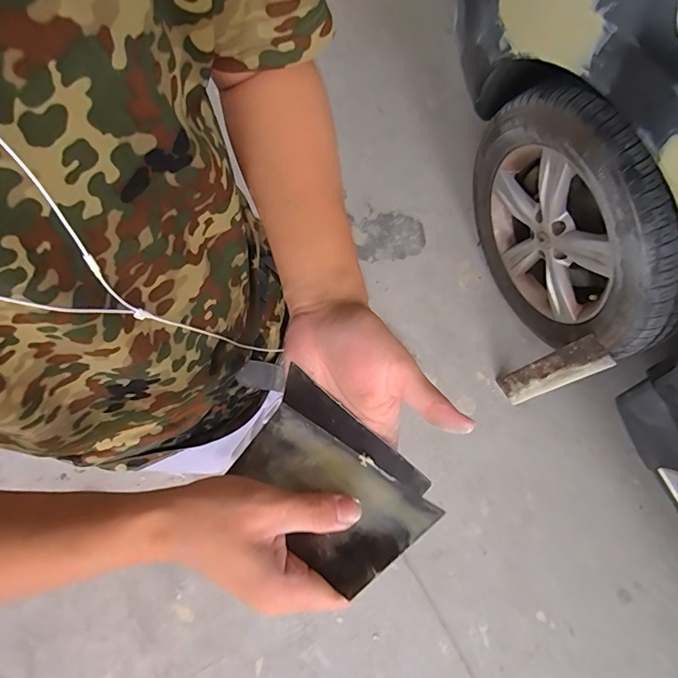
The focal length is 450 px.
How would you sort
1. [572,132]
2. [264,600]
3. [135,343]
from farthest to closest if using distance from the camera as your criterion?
[572,132] > [135,343] > [264,600]

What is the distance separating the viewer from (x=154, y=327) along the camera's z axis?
1.064ft

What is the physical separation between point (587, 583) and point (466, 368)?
0.648 m

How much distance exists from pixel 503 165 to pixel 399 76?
0.715 metres

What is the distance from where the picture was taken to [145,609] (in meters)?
1.211

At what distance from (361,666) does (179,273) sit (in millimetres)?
1256

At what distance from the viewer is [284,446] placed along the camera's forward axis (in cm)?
32.1

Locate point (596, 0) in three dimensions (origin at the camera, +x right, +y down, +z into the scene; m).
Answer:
(0.402, -0.528, 0.699)

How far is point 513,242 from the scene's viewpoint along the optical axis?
1.316 metres

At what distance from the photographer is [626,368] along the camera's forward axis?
122.2 centimetres

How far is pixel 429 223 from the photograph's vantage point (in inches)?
58.29

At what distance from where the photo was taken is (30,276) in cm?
22.1

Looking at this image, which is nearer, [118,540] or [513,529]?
[118,540]

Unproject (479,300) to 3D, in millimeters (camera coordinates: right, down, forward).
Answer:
(441, -122, 1408)

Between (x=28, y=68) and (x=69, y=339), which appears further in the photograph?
(x=69, y=339)

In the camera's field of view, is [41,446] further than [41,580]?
Yes

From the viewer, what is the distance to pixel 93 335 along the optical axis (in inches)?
10.78

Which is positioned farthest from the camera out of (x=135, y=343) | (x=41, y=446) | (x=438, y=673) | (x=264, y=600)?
(x=438, y=673)

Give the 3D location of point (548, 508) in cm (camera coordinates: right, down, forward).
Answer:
(58.4, 47.3, 125.0)

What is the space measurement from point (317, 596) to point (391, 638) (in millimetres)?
1111

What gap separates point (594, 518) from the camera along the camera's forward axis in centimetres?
122.9

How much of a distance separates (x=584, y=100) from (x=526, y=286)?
1.794ft

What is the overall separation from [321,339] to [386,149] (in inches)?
57.45
